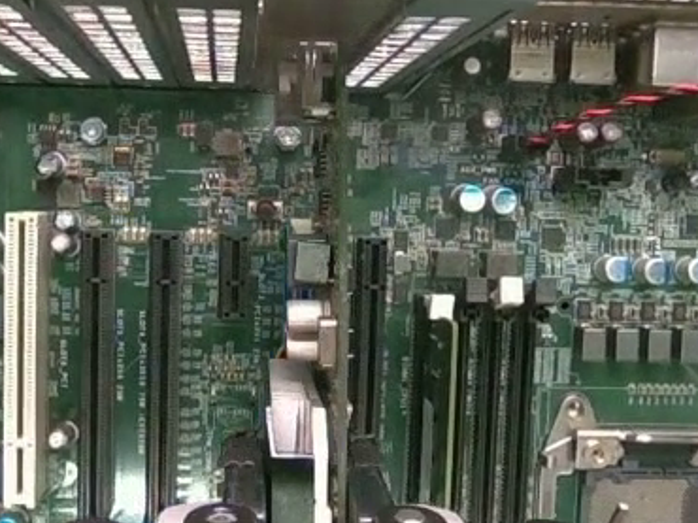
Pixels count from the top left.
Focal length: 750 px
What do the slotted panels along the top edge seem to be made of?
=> They seem to be made of metal.
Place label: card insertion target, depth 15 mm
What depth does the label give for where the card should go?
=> 15 mm
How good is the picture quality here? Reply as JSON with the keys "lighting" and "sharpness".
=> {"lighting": "bright enough to see the parts clearly", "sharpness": "somewhat soft, with small printed text hard to read"}
What's the z-distance of pixel (681, 448) from the camera in inches? Reply in plain English.
=> Judging by eye, pixel (681, 448) is 9.9 inches from the camera.
What's nearer the camera in this picture, the point at (293, 499) or pixel (4, 144)? Reply in plain English.
=> In this photo, of the point at (293, 499) and pixel (4, 144), the one closer to the camera is the point at (293, 499).
Tell me the distance from the viewpoint to the processor socket at (649, 476). In inches, please. Reply in plain English.
=> From where the picture was taken, the processor socket at (649, 476) is about 9.8 inches away.
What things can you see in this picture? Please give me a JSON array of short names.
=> ["green circuit board", "white expansion slot", "black expansion slots", "upright expansion card", "memory slots", "memory module", "capacitors", "processor socket", "red and black twisted wire", "vented metal brackets", "gripper fingers"]
